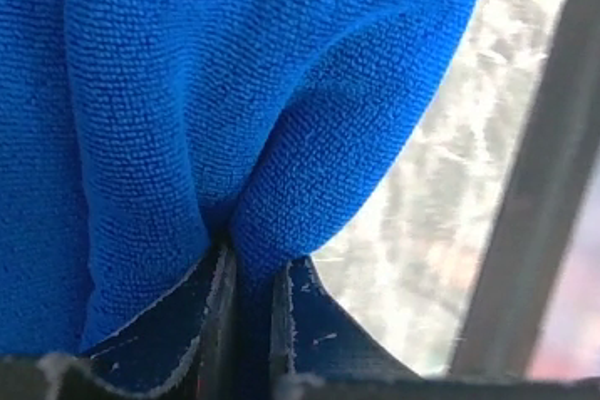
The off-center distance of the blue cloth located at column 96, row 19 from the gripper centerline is 24 mm to the left.
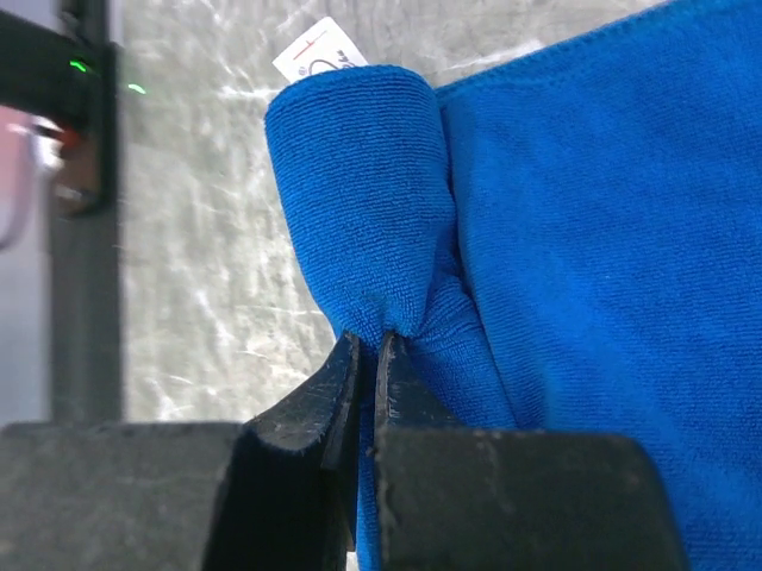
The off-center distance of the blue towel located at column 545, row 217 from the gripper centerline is 54 mm to the right.
